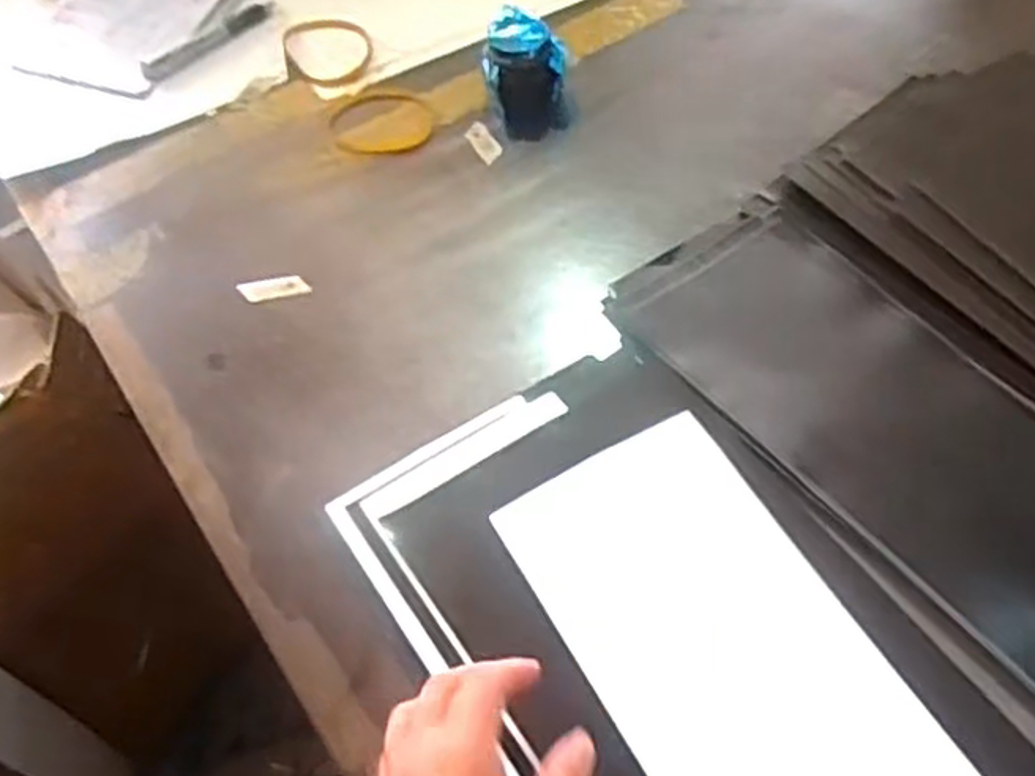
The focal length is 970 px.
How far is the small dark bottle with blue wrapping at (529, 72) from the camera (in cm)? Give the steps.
Edges: (519, 7), (519, 141)
Physical size ≈ 10.6 cm
Size in the image = 141 - 7 = 134 px
Distance = focal length · physical size / size in the image = 970 · 10.6 / 134 = 76.7 cm
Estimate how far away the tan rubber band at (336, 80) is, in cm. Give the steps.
Edges: (282, 51), (375, 51)
Physical size ≈ 8.0 cm
Size in the image = 375 - 282 = 93 px
Distance = focal length · physical size / size in the image = 970 · 8.0 / 93 = 83.4 cm
